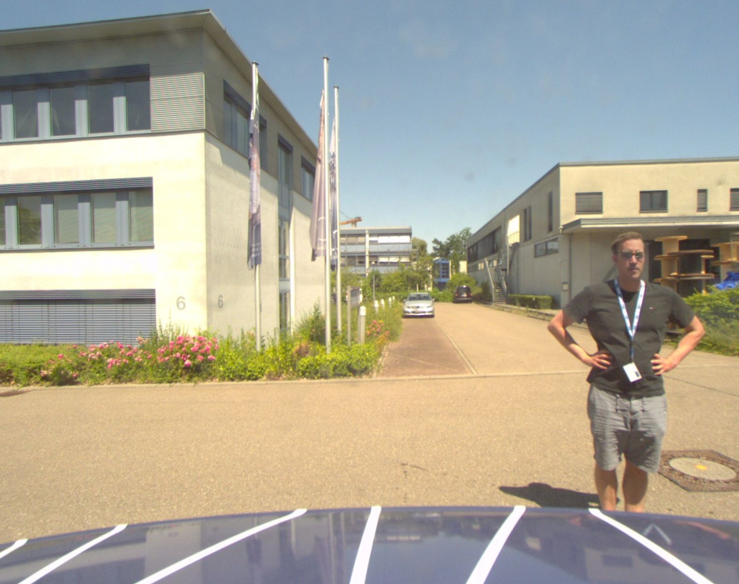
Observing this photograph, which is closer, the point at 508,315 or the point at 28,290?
the point at 28,290

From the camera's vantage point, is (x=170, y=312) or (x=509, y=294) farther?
(x=509, y=294)

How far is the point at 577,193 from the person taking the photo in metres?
26.0

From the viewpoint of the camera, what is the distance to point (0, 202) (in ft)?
43.7

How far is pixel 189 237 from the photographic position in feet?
39.5

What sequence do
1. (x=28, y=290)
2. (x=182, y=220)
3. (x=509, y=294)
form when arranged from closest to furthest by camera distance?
(x=182, y=220), (x=28, y=290), (x=509, y=294)

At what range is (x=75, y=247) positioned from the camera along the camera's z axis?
1394 centimetres

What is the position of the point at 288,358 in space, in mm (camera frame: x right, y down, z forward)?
(-1582, 1313, 8411)

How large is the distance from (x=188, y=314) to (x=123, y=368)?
3.80 m

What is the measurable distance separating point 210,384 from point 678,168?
95.6 ft

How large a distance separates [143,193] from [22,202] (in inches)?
161

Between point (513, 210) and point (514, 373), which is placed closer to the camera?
point (514, 373)

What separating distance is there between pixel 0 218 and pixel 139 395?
9.74 meters

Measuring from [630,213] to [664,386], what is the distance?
92.1 ft

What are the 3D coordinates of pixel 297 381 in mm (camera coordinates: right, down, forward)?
(-1363, 1717, 8115)

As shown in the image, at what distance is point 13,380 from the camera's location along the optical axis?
342 inches

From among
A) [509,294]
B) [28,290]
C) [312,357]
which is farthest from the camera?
[509,294]

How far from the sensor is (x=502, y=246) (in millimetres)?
38429

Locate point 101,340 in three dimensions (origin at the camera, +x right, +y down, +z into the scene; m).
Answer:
(-7.89, 1.43, 12.69)

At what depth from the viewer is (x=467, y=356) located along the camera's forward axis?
10519mm

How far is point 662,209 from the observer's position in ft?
84.0

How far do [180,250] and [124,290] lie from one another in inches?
81.6

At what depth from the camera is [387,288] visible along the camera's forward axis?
49870 mm
